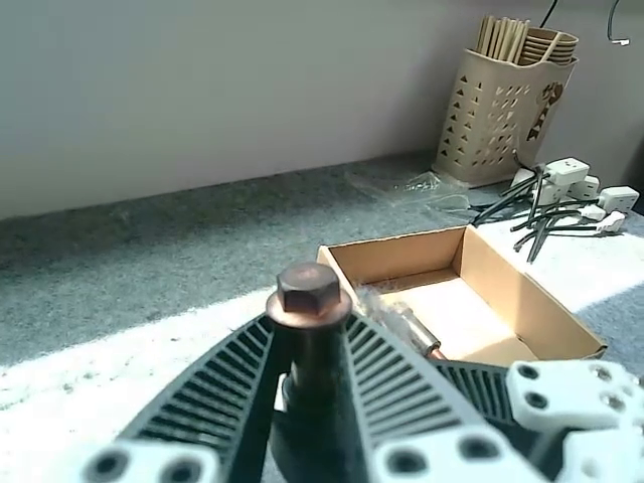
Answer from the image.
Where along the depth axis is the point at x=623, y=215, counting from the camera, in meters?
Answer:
0.546
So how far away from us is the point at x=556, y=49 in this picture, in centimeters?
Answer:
53.6
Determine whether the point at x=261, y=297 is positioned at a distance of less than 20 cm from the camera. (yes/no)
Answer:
No
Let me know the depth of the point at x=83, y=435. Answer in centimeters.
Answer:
26.5
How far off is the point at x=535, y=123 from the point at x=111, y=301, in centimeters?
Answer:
53.4
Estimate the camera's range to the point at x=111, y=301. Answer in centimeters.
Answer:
35.5
